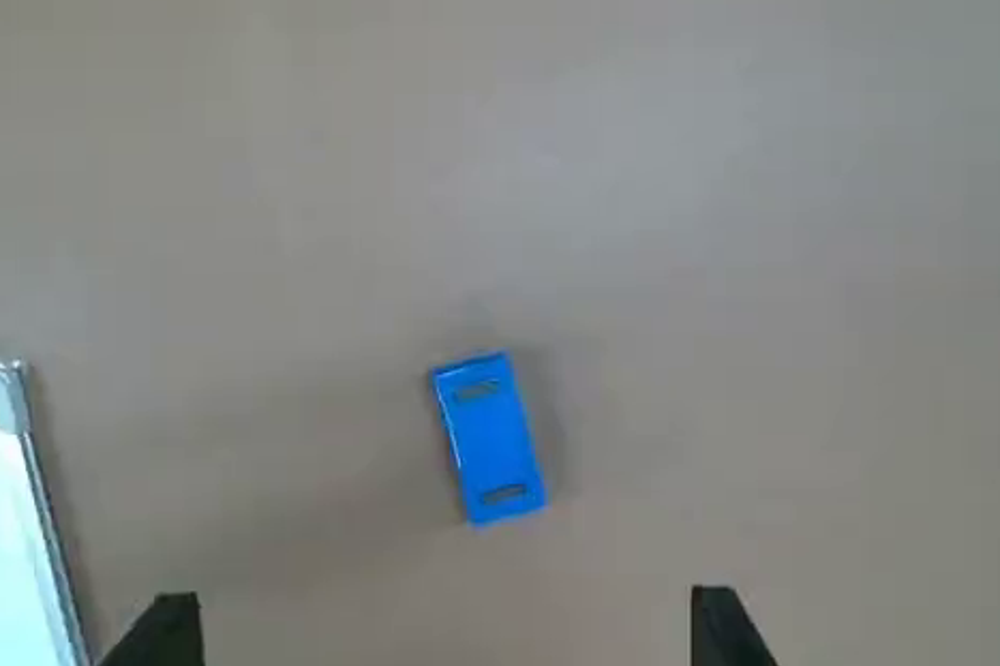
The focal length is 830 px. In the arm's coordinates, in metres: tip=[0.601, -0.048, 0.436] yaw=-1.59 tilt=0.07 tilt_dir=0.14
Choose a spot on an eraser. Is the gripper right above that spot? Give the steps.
Eraser: pixel (491, 435)
Going straight down, the gripper lands at: (496, 359)
Gap right in the picture ~ -0.004 m
Gap up in the picture ~ -0.051 m
Picture right, in the arm's axes = (cos(yaw), sin(yaw)) = (cos(-1.59), sin(-1.59)) = (-0.019, -1.000)
Picture up, in the arm's axes = (-sin(yaw), cos(yaw)) = (1.000, -0.019)
Move = gap right * picture right + gap up * picture up = -0.004 * (-0.019, -1.000) + (-0.051) * (1.000, -0.019) = (-0.051, 0.005) m
Target = tip + move = (0.601, -0.048) + (-0.051, 0.005) = (0.550, -0.043) m
Length of the move = sqrt((-0.051)**2 + 0.005**2) = 0.051 m
Lined up (within 0.02 m)? 0.051 >= 0.02, so no
